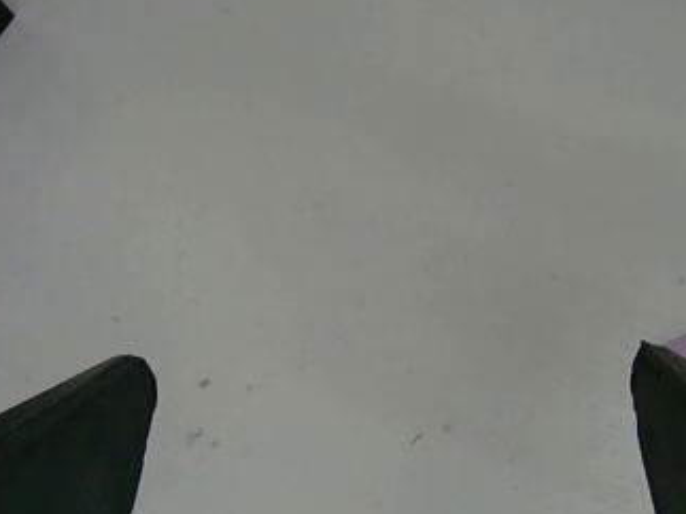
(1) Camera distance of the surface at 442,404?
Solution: Measured from the camera, the surface at 442,404 is 391 mm away.
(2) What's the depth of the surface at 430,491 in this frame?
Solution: Looking through the camera, the surface at 430,491 is about 375 mm away.
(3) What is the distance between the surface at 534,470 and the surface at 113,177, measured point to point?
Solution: The real-world distance between the surface at 534,470 and the surface at 113,177 is approximately 303 mm.
